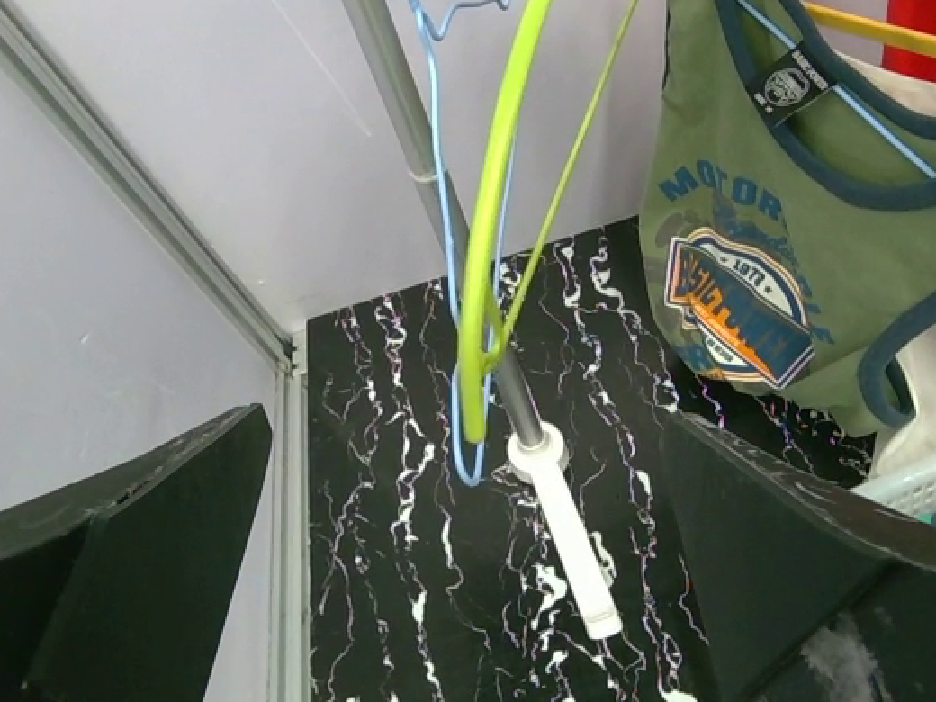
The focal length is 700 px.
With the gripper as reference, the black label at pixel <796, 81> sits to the right.
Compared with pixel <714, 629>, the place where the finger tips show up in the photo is higher.
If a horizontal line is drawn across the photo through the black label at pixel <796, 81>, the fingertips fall below it.
